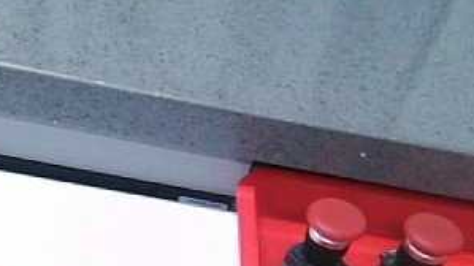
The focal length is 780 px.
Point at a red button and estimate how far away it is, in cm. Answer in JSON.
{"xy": [336, 219], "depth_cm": 49.0}
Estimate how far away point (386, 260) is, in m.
0.528
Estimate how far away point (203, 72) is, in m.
0.561
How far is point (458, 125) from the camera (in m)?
0.563
